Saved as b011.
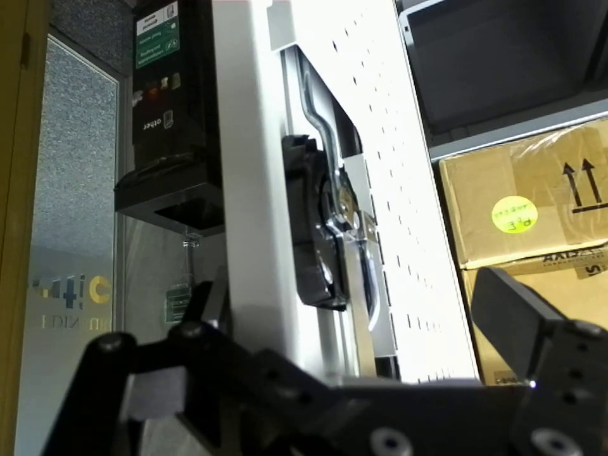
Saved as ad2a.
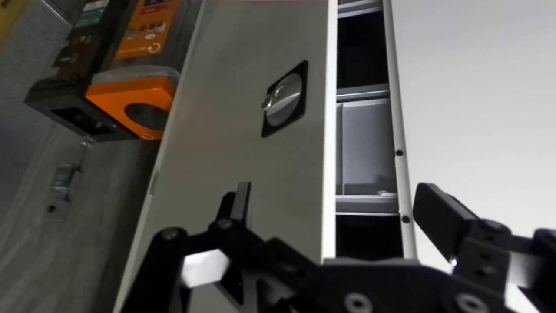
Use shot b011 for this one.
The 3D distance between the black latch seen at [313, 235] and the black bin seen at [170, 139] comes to 87.5 cm.
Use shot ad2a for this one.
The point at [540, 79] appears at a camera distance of 62.1 cm.
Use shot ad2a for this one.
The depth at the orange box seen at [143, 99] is 100.9 cm.
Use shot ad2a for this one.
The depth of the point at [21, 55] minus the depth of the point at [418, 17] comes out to 62.5 cm.
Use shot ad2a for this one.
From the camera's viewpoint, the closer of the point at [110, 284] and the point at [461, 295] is the point at [461, 295].
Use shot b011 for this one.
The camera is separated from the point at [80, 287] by 120.3 cm.
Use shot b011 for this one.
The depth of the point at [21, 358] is 89.1 cm.
